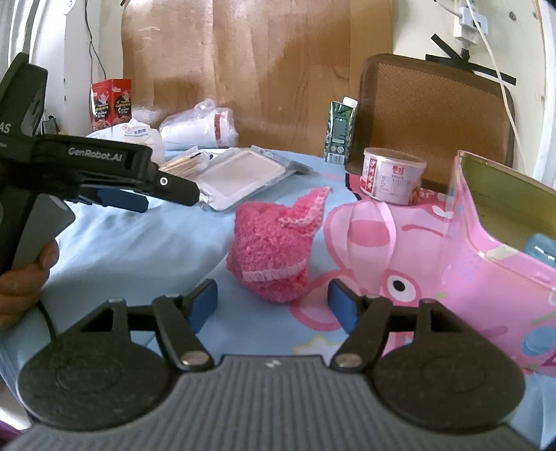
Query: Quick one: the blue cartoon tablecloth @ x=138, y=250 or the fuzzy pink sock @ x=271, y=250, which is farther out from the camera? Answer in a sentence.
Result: Comparing the blue cartoon tablecloth @ x=138, y=250 and the fuzzy pink sock @ x=271, y=250, the more distant object is the blue cartoon tablecloth.
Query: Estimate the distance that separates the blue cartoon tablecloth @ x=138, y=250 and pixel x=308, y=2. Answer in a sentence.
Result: A string stretched from the blue cartoon tablecloth @ x=138, y=250 to pixel x=308, y=2 would measure 541 millimeters.
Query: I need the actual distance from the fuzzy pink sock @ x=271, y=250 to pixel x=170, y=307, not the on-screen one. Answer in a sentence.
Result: The distance from the fuzzy pink sock @ x=271, y=250 to pixel x=170, y=307 is 57 millimeters.
